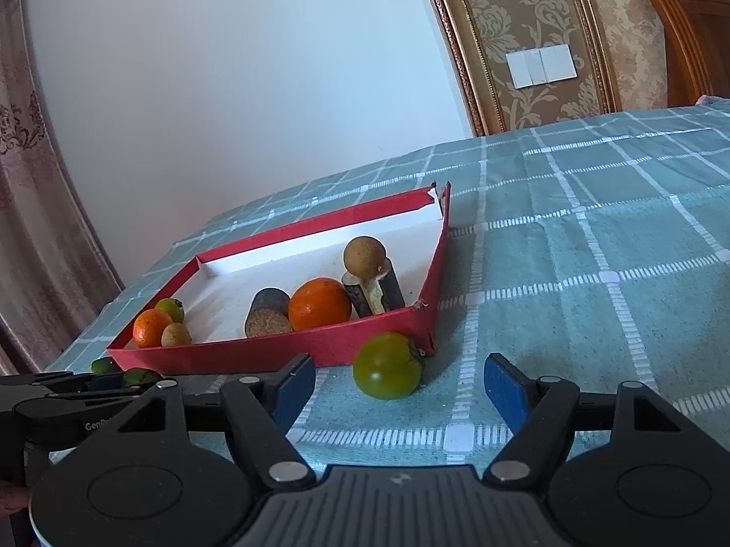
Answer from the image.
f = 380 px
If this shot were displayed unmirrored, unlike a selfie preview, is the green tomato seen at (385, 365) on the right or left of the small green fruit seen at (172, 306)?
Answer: Right.
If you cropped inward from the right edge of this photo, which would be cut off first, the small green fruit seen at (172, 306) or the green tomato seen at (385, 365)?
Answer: The green tomato.
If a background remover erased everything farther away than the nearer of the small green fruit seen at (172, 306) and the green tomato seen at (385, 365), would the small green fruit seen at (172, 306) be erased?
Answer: Yes.
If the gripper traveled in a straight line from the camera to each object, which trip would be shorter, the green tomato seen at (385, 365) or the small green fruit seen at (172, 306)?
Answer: The green tomato.
